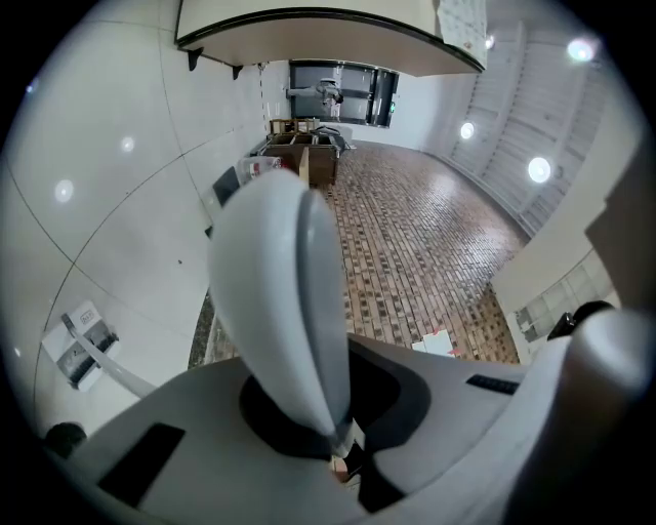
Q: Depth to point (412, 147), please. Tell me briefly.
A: That's 433 cm.
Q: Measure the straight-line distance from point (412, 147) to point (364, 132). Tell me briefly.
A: Around 180 cm.
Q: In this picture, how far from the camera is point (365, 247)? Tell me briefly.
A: 127 cm or so.
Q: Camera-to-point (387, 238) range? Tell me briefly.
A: About 136 cm.
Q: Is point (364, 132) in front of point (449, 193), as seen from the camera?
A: no
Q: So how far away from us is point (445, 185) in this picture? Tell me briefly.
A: Roughly 251 cm.
